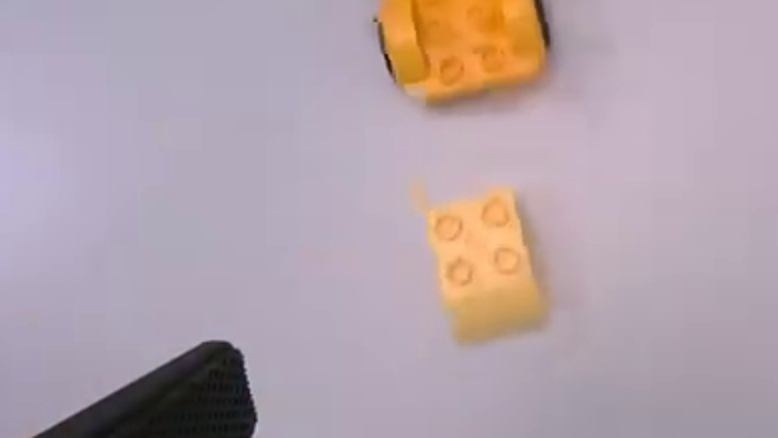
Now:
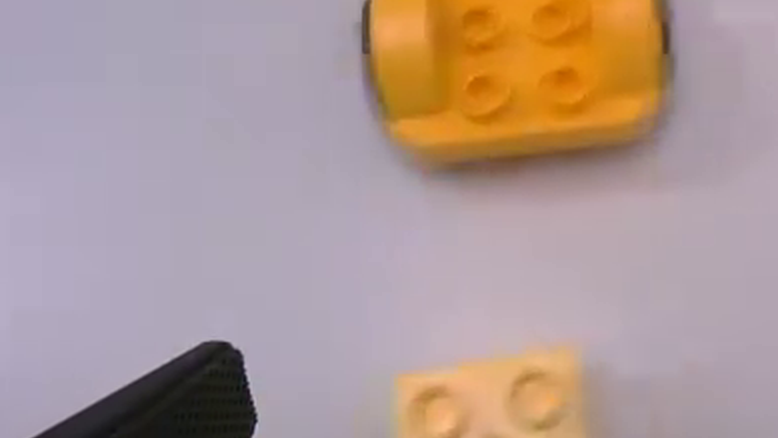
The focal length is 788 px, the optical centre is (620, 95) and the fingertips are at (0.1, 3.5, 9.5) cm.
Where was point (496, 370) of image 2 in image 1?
[474, 203]
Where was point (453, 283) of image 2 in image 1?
[448, 163]
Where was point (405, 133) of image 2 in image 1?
[409, 91]
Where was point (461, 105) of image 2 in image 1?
[437, 74]
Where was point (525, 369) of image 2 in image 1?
[489, 200]
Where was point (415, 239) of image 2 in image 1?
[424, 145]
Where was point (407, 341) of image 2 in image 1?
[428, 195]
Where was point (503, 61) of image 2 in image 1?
[455, 46]
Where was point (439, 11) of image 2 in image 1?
[418, 20]
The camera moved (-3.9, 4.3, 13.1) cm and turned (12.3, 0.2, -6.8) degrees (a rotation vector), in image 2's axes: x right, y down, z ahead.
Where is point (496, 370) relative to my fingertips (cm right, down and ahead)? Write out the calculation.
Match in image 1: (474, 203)
Lens distortion: small
Corrected for the turn = (474, 203) rotated by (-12.3, -0.2, 6.8) degrees = (441, 363)
Parallax in x = 441 - 496 = -55 px
Pixels from centre = 441 - 620 = -179 px
Depth = (focal length × move right - pixels from centre × move ahead) / parallax = (788 × (-3.9) - (-179) × 13.1) / (-55) = (-3073.2 - (-2344.9)) / (-55) = -728.3 / (-55) = 13.2 cm
Right of the camera = (x - centre x) × depth / focal length = (496 - 620) × 13.2 / 788 = -2.1 cm
Down from the camera = (y - centre y) × depth / focal length = (370 - 95) × 13.2 / 788 = 4.6 cm
From the fingertips = (right, down, depth) - fingertips = (-2.1, 4.6, 13.2) - (0.1, 3.5, 9.5) = (-2.2, 1.1, 3.7) cm
Would closing now pinch that exact spot? no
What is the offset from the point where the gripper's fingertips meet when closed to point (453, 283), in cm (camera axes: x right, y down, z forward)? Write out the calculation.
Match in image 1: (448, 163)
Lens distortion: small, but the parallax is too slight for a reliable depth
Estimated depth ≈ 15.8 cm
Right of the camera = (x - centre x) × depth / focal length = (453 - 620) × 15.8 / 788 = -3.3 cm
Down from the camera = (y - centre y) × depth / focal length = (283 - 95) × 15.8 / 788 = 3.8 cm
From the fingertips = (right, down, depth) - fingertips = (-3.3, 3.8, 15.8) - (0.1, 3.5, 9.5) = (-3.4, 0.3, 6.3) cm
Would closing now pinch that exact spot? no
